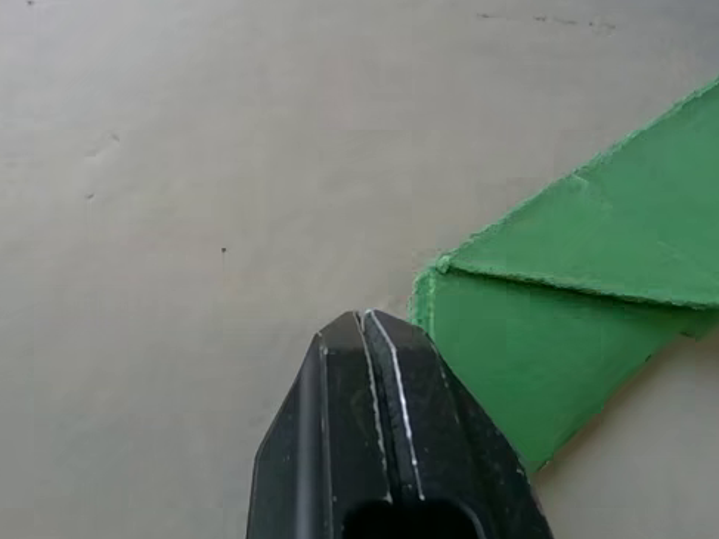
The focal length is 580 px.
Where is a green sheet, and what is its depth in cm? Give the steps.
Location: (637, 251)
Opposite edges: (588, 166), (709, 328)
Span in the image = sqrt((709 - 588)^2 + (328 - 166)^2) = 202 px
Physical span ≈ 4.0 cm
Depth = focal length * physical span / span in the image = 580 * 4.0 / 202 = 11.5 cm
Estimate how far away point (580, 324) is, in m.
0.106
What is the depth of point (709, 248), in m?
0.113
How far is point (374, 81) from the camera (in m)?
0.132
